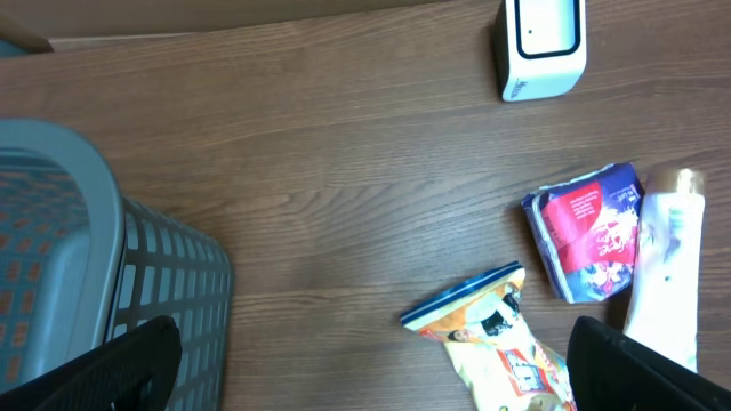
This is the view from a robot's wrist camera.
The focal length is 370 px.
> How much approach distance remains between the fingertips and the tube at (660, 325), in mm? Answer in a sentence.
Looking down the gripper's axis, the fingertips are behind the tube at (660, 325) by 198 mm.
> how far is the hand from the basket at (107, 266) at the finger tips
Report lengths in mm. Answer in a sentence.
The basket at (107, 266) is located 172 mm from the end effector's fingertips.
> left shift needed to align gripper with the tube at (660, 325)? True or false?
False.
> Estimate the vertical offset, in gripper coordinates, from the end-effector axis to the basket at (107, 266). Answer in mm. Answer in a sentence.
For the arm to point straight at the basket at (107, 266), its up/down shift in the tool frame is 43 mm down.
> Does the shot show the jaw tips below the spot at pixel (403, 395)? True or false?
False.
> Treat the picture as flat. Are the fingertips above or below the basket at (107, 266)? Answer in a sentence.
The fingertips appear below the basket at (107, 266) in the picture.
